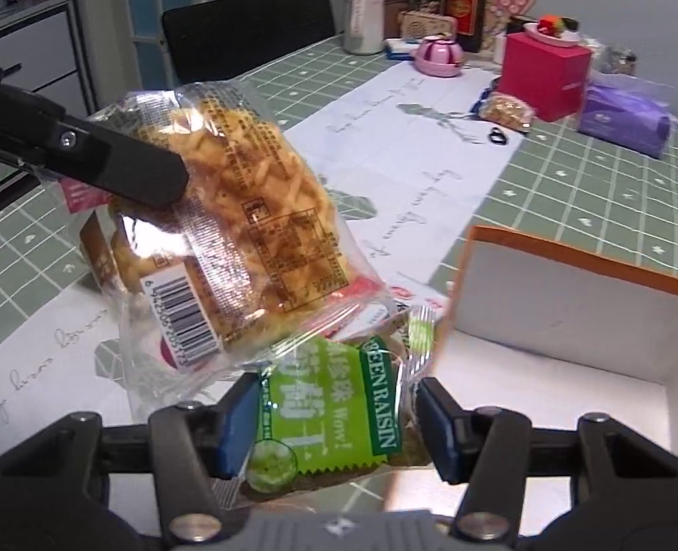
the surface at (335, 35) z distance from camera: 105.2cm.
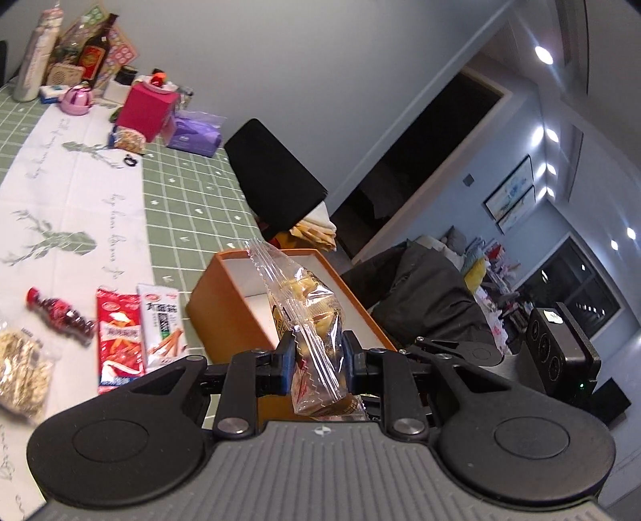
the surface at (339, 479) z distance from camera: 4.4cm.
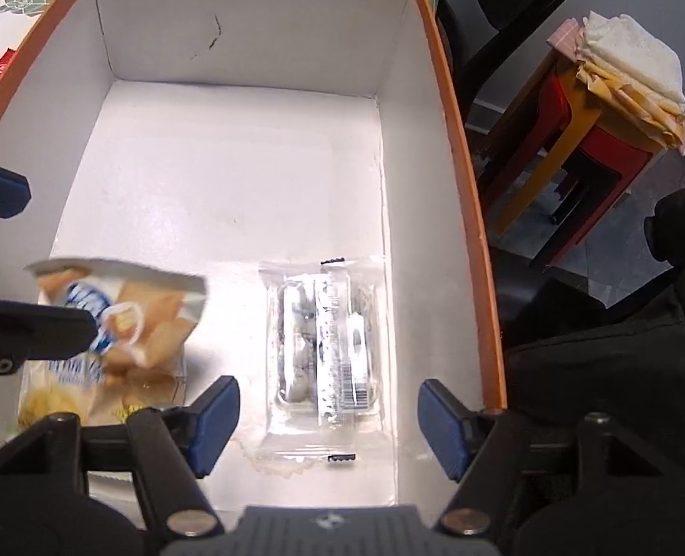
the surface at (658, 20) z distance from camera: 81.7cm.
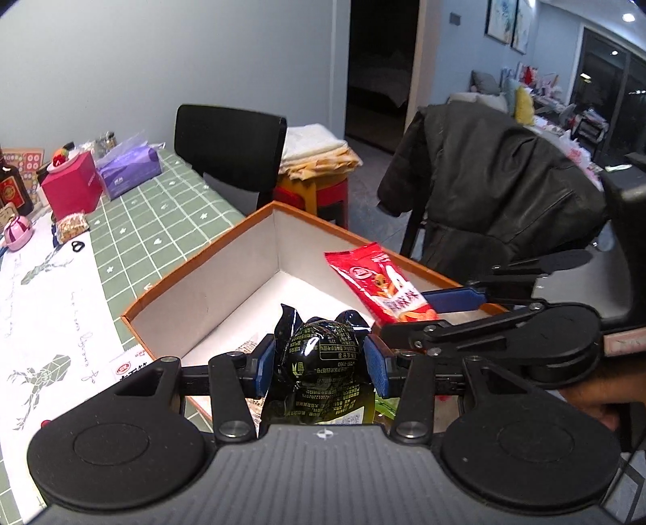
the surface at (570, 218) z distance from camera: 43.4cm.
